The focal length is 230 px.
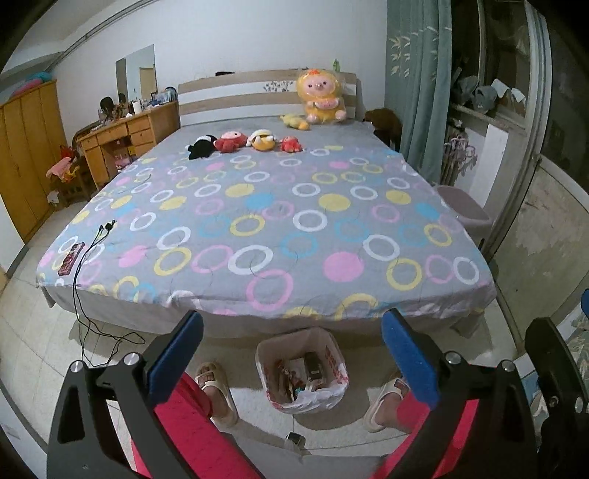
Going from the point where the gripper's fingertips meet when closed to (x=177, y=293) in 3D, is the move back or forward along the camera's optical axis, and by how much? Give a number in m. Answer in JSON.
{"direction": "forward", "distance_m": 0.346}

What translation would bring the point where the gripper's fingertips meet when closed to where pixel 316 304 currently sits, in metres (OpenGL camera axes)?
(0.051, -0.086, -0.343)

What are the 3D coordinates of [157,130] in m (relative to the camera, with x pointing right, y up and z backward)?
(-1.276, 1.110, -1.645)

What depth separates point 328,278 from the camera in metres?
0.514

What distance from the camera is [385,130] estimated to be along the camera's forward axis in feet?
5.300

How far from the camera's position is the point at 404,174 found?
950 millimetres

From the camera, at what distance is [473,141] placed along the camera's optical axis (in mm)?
959

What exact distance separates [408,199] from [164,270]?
860 millimetres

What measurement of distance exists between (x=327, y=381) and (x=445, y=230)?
654 millimetres

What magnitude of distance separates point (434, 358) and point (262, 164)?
1.068 m

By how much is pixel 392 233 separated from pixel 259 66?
209.0cm

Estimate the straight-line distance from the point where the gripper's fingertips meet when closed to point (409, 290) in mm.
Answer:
450

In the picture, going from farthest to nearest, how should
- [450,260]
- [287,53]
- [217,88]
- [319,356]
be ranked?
[217,88] > [287,53] > [319,356] > [450,260]

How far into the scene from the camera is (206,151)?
1.183 meters

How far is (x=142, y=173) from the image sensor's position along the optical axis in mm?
1074

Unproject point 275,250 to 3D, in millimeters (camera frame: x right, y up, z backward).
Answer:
(-43, -6, -585)

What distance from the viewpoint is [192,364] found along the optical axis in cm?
75.9

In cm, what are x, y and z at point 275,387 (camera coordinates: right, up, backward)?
(-5.4, -45.3, -63.3)

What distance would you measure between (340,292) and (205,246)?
1.237ft

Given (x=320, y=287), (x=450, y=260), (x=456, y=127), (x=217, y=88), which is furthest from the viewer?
(x=217, y=88)

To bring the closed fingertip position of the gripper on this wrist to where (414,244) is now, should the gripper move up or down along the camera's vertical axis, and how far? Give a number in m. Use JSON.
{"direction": "up", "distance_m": 0.044}

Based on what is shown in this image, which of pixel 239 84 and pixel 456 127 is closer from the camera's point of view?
pixel 456 127

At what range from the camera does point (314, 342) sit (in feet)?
2.290

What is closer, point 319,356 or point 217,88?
point 319,356

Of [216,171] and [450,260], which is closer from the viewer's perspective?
[450,260]

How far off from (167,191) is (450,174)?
5.493 feet

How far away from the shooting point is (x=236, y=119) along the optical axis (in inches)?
76.85
